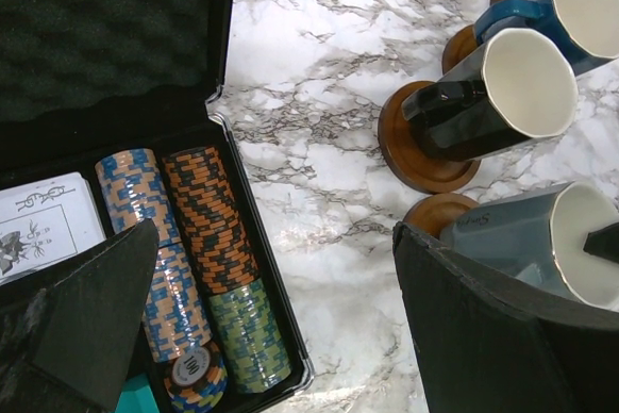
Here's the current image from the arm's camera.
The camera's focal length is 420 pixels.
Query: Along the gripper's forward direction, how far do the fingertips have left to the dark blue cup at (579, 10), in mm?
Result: 232 millimetres
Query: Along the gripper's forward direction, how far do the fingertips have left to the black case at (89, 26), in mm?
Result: 123 millimetres
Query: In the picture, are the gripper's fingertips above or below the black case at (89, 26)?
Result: below
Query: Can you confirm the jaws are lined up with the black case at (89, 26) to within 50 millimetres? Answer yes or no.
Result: no
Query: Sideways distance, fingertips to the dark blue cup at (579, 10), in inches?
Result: right 9.2 inches
